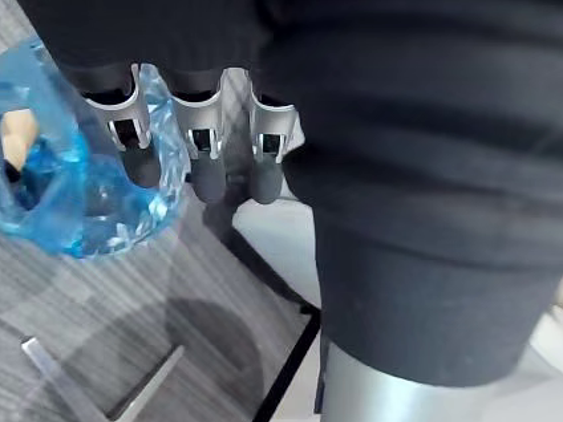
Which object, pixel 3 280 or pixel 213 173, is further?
pixel 3 280

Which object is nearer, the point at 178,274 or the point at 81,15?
the point at 81,15

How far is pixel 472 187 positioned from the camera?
5.2 cm

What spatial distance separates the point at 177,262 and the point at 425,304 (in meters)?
0.779

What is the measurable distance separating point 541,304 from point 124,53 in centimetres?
8.6

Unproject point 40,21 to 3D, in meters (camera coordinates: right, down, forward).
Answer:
(-0.044, -0.034, 0.077)

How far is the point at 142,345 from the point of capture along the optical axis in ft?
2.491

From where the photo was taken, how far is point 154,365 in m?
0.785

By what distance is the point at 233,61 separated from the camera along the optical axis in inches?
2.98

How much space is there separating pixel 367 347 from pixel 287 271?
2.620ft

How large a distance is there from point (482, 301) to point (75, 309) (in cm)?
72.2

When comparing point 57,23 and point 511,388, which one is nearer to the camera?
point 57,23

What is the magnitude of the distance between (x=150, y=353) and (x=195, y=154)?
2.368 ft

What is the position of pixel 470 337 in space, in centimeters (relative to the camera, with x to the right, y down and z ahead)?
(2.9, 2.0, 6.1)

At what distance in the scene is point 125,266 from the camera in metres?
0.715

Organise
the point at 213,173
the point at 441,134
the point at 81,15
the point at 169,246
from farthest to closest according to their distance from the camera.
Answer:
the point at 169,246 > the point at 213,173 > the point at 81,15 > the point at 441,134

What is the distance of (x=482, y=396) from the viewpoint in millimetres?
68

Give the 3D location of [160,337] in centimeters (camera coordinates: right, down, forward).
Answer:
(-24.6, 25.6, 78.7)

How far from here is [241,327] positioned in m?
0.954

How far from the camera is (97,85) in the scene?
10.4 centimetres

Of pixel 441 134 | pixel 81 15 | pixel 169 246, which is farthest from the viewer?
pixel 169 246

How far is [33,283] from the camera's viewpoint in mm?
606

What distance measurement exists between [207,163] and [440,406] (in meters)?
0.124
